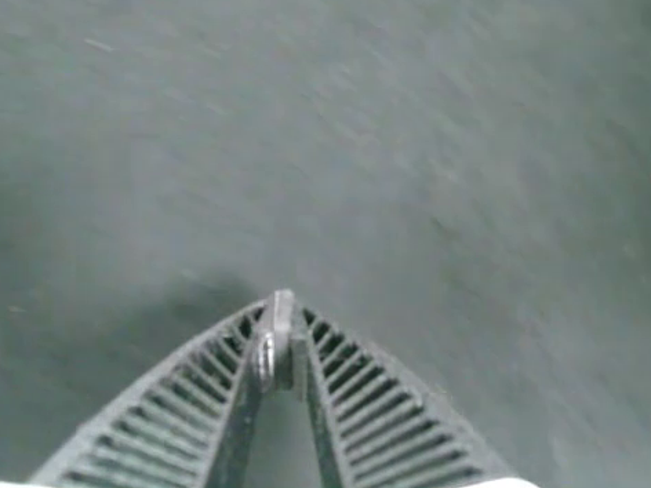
Q: From where this photo was taken, how far away is pixel column 224, row 104? Give it in meters.
A: 0.151
Q: How much distance lies between pixel column 3, row 275 and pixel column 122, row 199, point to point? Give it in meters.
A: 0.036
Q: Need to know the nearer one: pixel column 51, row 473 or pixel column 3, row 275.
A: pixel column 51, row 473
Q: Could you estimate how far pixel column 73, row 152 is from the camera? Give it in meters.
A: 0.158
Q: How far is pixel column 359, row 405 from pixel column 151, row 146? Give it in meters.
A: 0.088
Q: Which object has the greater depth, pixel column 359, row 405 or pixel column 151, row 146?
A: pixel column 151, row 146
Q: What's the distance from my viewpoint to pixel column 122, row 199? Give it in meters.
A: 0.153
